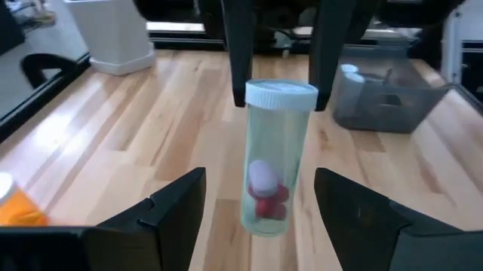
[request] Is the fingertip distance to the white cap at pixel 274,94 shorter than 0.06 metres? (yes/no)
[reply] Yes.
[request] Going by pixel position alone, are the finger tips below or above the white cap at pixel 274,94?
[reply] Below.
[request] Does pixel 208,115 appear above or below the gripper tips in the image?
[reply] Above.
